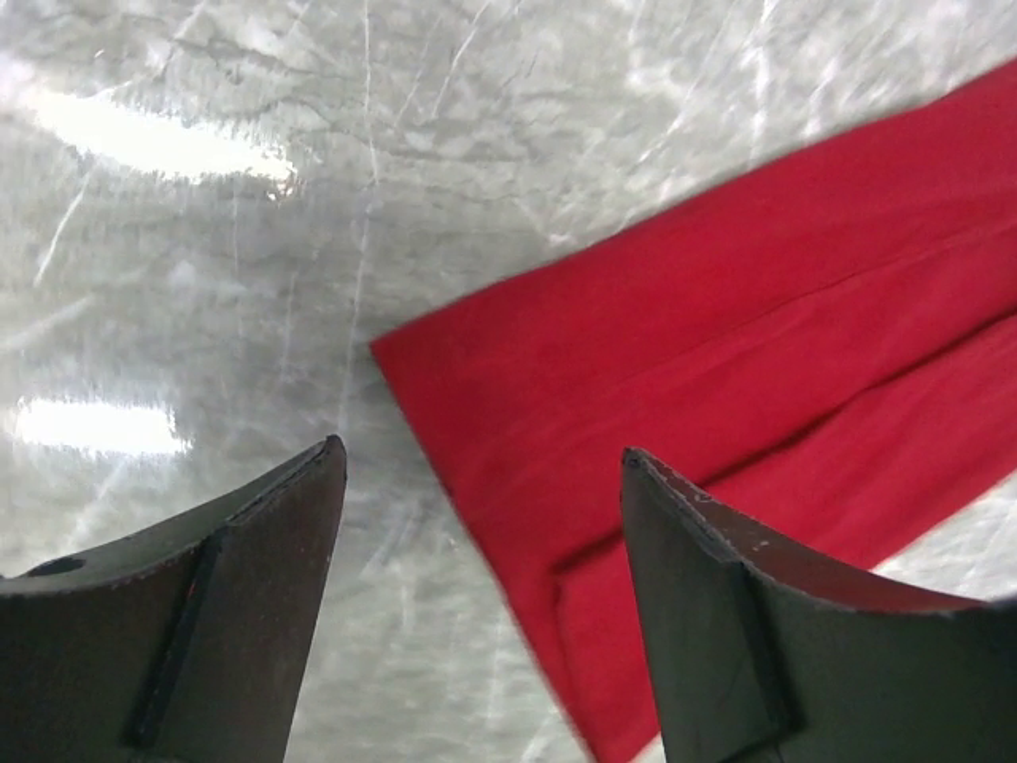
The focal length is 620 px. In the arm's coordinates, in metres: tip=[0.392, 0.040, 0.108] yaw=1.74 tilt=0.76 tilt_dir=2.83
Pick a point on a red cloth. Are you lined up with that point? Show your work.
Red cloth: pixel (800, 334)
Where the gripper would land if lowered vertically: (390, 380)
Offset right in the picture ≈ 0.206 m
Offset up in the picture ≈ 0.008 m
Picture right, in the arm's axes = (cos(yaw), sin(yaw)) = (cos(1.74), sin(1.74)) = (-0.168, 0.986)
Picture up, in the arm's axes = (-sin(yaw), cos(yaw)) = (-0.986, -0.168)
Move = offset right * picture right + offset up * picture up = 0.206 * (-0.168, 0.986) + 0.008 * (-0.986, -0.168) = (-0.042, 0.202) m
Goal = tip + move = (0.392, 0.040) + (-0.042, 0.202) = (0.350, 0.242) m
Distance to move = sqrt((-0.042)^2 + 0.202^2) = 0.206 m
Lined up (within 0.02 m)? 0.206 >= 0.02, so no
